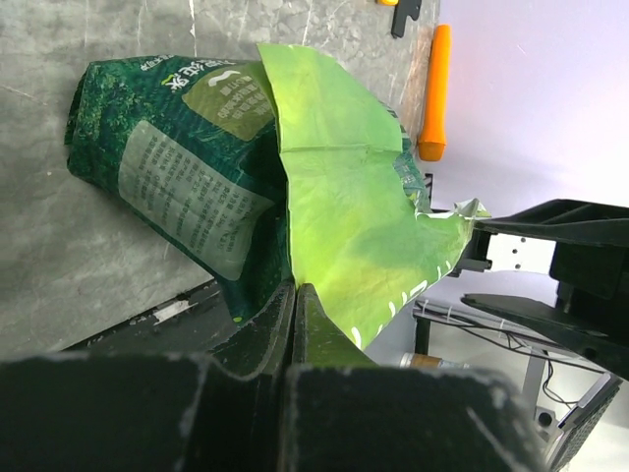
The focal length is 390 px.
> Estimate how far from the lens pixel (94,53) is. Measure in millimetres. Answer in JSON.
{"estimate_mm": 192}
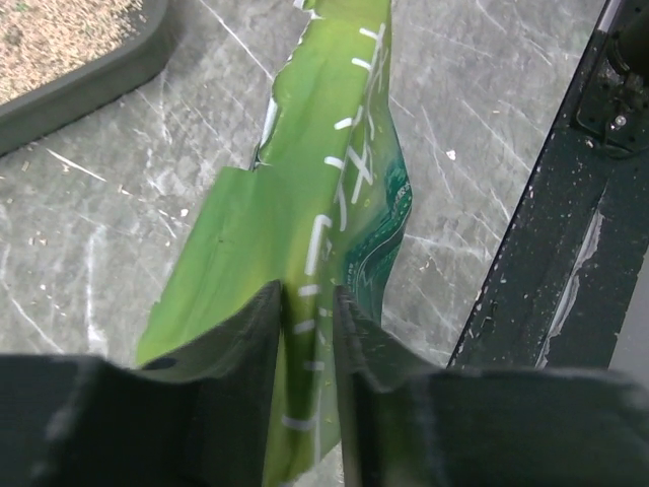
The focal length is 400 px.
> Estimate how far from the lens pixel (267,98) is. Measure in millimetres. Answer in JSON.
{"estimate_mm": 369}
